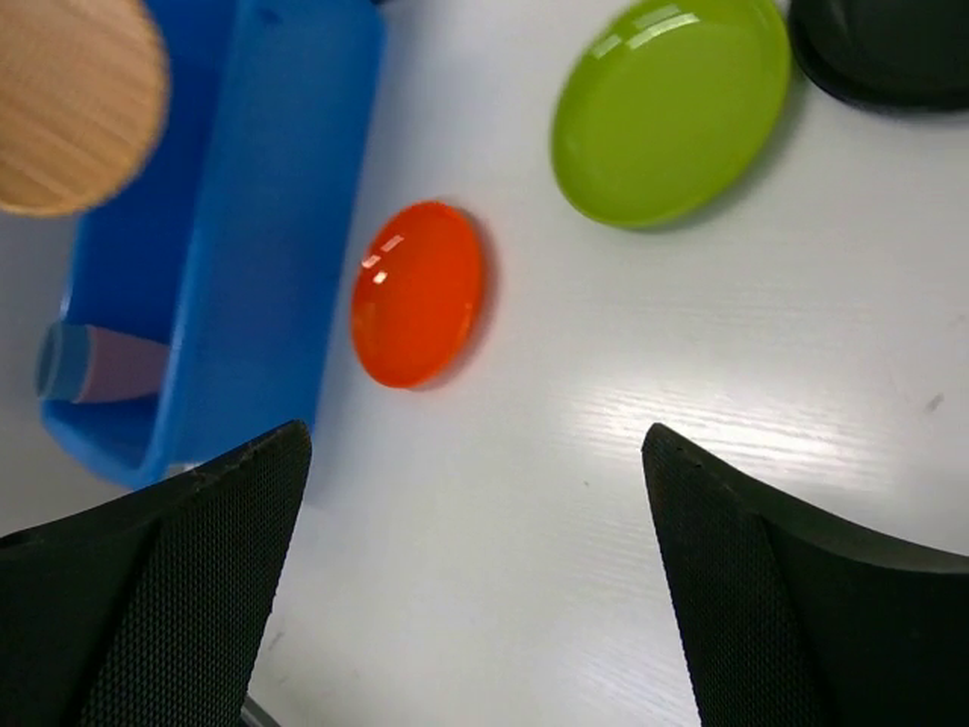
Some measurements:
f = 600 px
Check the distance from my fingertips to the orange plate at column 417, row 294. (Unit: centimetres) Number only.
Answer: 34.4
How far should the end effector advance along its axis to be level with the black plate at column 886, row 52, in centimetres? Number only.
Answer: 21.2
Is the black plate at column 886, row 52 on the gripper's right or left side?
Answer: right
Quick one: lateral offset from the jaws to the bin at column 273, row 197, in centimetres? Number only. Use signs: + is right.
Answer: -18.1
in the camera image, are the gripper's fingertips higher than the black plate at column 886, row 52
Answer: no
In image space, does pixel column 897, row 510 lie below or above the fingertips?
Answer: below
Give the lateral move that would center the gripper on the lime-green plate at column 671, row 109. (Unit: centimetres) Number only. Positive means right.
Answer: 10.7
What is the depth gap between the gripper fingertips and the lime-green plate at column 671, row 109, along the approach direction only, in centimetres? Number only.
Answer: 26.0
